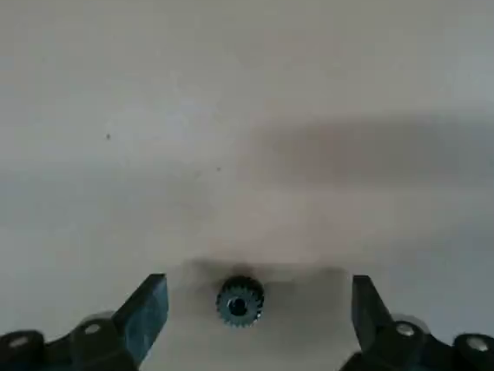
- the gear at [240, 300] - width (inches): 0.9
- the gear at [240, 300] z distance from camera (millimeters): 158
